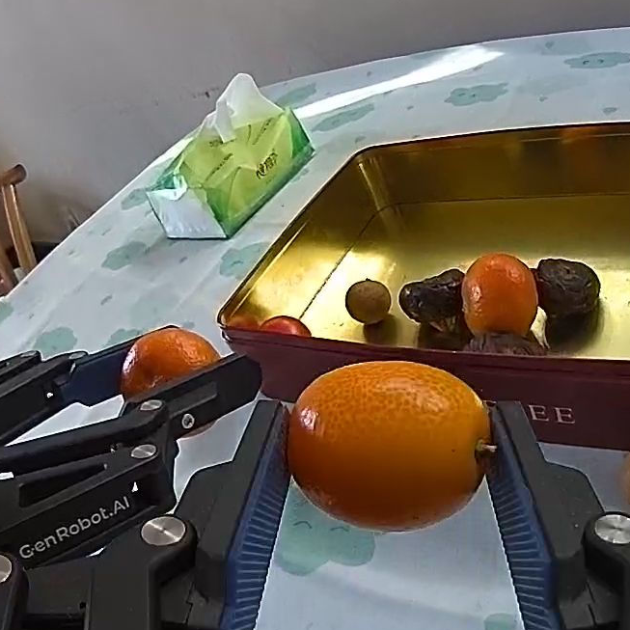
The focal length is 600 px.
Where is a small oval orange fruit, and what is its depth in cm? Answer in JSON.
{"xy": [387, 443], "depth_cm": 10.4}
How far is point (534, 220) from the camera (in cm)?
35.2
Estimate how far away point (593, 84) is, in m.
0.480
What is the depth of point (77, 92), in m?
1.414
